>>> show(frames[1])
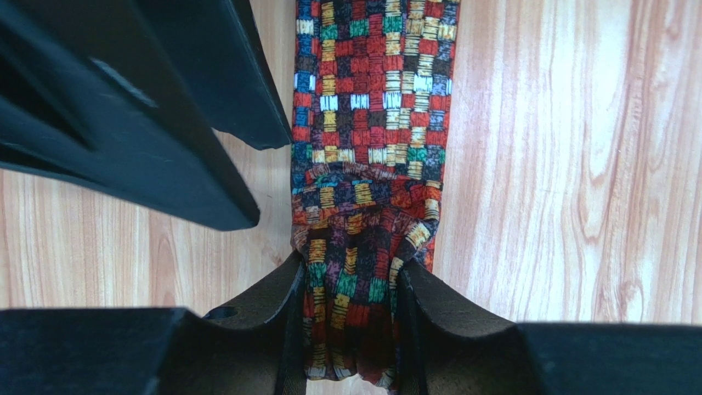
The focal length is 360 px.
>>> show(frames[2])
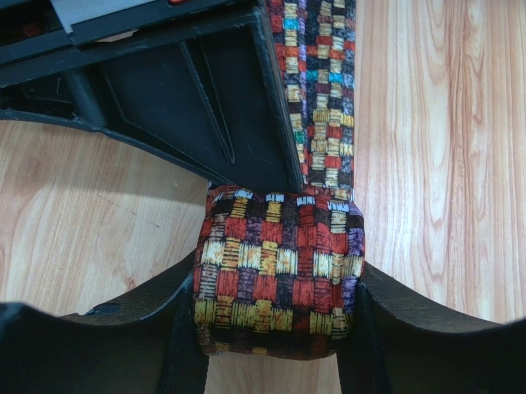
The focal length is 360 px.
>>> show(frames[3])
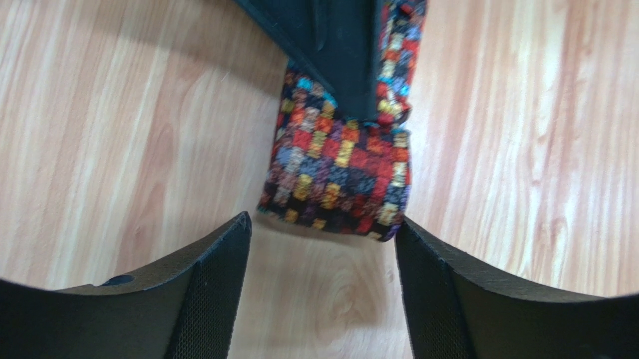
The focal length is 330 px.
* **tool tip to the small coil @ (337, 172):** 0.030 metres
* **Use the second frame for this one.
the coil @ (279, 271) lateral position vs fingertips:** 0.002 metres to the right
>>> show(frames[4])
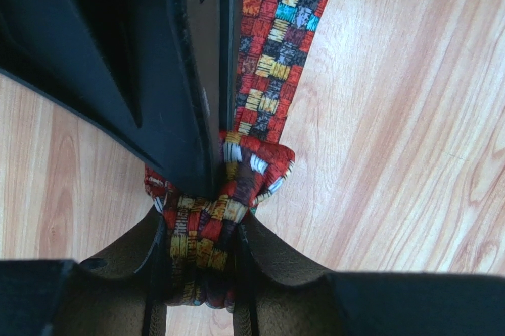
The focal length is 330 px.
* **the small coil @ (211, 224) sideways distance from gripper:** 0.003 metres to the right
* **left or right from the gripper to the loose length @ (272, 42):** right
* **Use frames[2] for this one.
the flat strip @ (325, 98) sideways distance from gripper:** 0.023 metres to the right
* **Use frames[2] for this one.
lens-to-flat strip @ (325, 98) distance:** 0.165 metres
